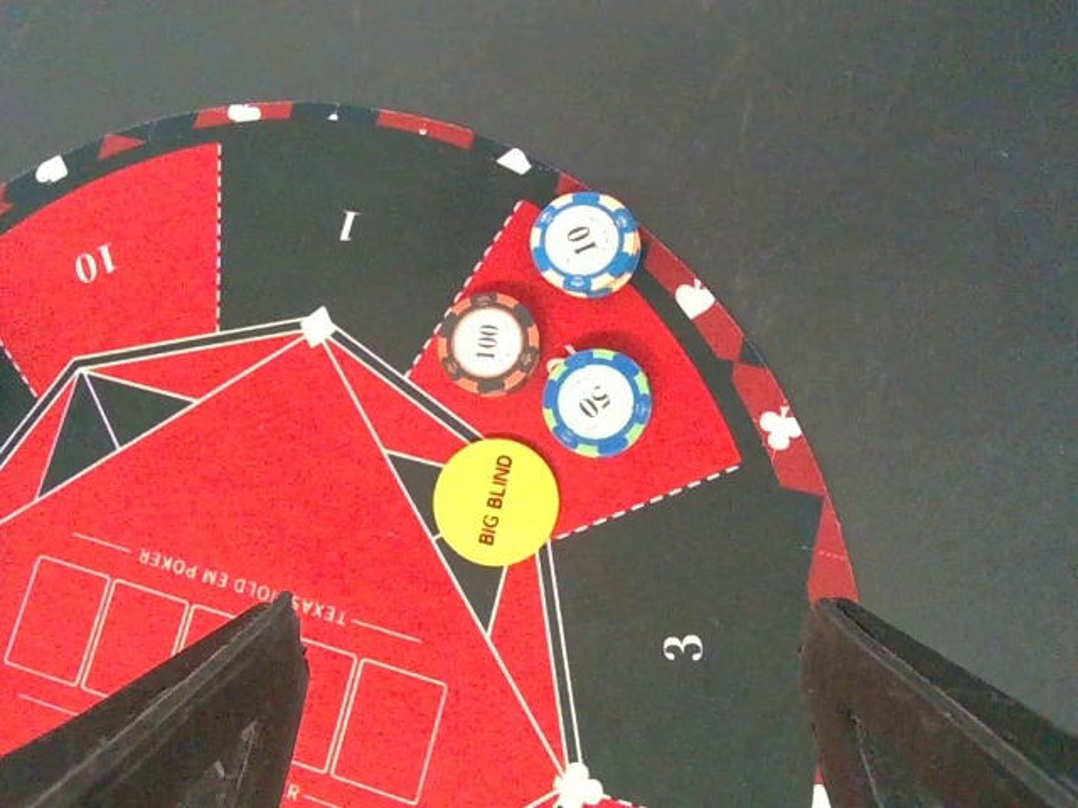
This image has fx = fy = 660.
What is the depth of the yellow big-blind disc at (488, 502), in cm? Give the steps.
Physical span ≈ 4.8 cm
Edges: (433, 502), (558, 502)
Span in pixels = 558 − 433 = 125 px
Depth = focal length × physical span / span in pixels = 660 × 4.8 / 125 = 25.3 cm
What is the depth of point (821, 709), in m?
0.088
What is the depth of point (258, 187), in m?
0.289
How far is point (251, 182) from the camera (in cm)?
29.0
